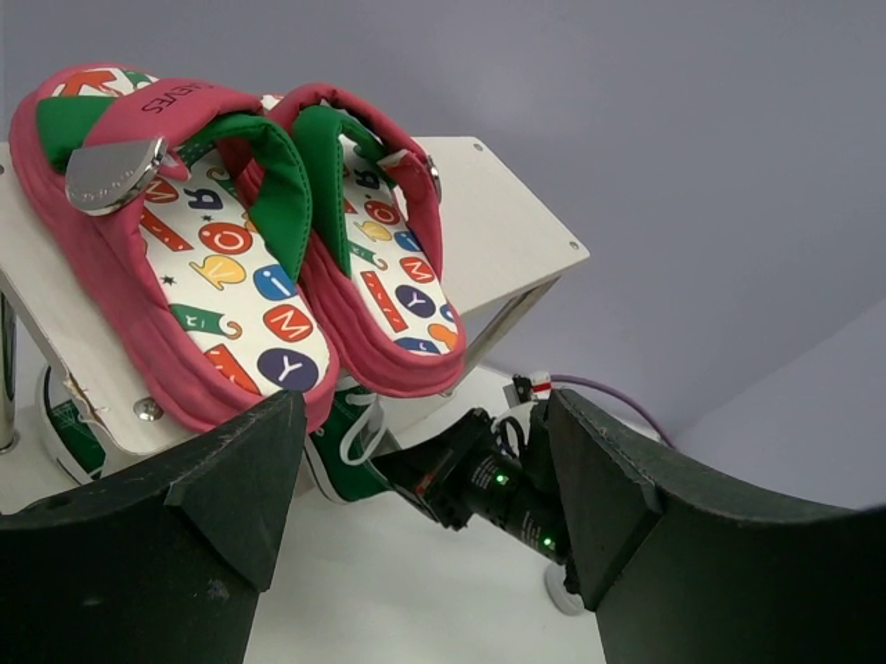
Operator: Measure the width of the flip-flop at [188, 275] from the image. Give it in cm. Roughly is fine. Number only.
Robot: 11
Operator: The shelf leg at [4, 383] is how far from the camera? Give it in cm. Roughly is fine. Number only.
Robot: 38
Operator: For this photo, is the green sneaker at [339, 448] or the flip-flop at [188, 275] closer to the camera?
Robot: flip-flop
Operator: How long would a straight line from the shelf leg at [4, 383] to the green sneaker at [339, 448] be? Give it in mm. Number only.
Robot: 248
